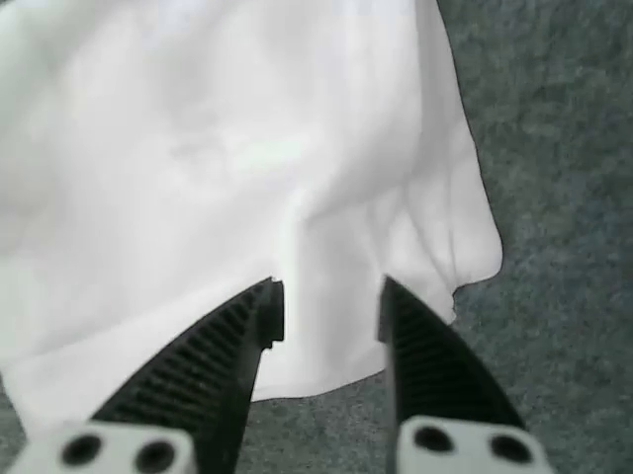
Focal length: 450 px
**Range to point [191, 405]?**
Depth: 8 centimeters.

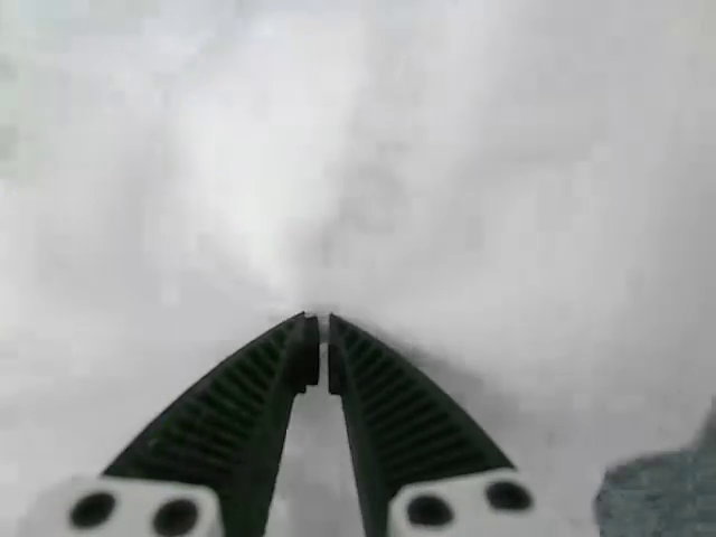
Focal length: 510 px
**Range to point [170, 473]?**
Depth: 8 centimeters.

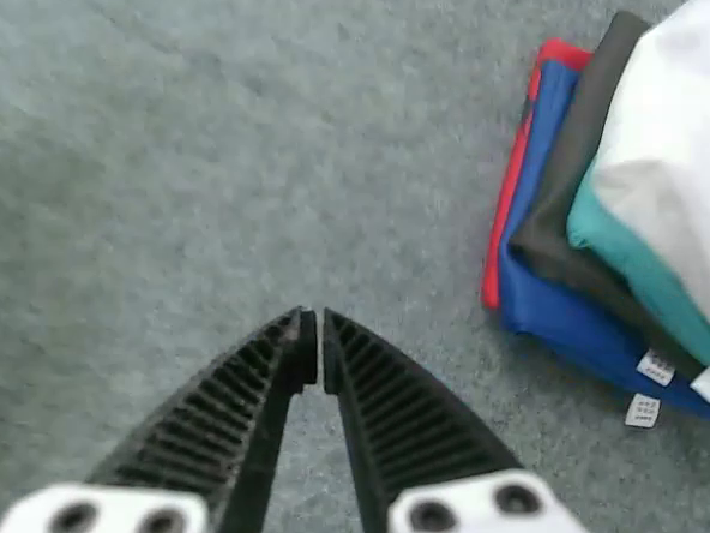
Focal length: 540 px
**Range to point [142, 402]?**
Depth: 25 centimeters.

